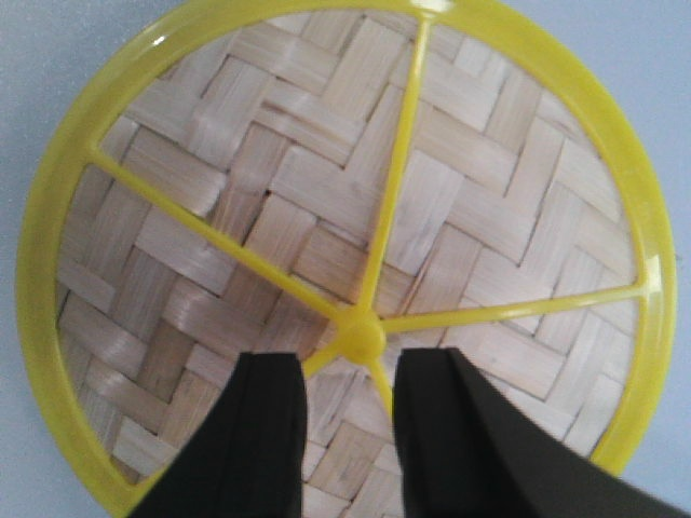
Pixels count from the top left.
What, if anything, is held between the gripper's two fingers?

The gripper doesn't appear to be holding anything, as its fingers are apart.

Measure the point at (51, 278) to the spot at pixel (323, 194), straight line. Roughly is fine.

It comes to 91 mm.

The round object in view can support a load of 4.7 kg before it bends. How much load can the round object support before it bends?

It can support 4.7 kg before it bends.

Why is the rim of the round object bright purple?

The rim isn't purple; it is yellow.

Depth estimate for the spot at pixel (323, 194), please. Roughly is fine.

158 mm, roughly.

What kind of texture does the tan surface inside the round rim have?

A woven, basket-like texture

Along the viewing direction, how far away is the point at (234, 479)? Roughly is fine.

Roughly 75 mm.

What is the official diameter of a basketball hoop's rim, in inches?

18 inches

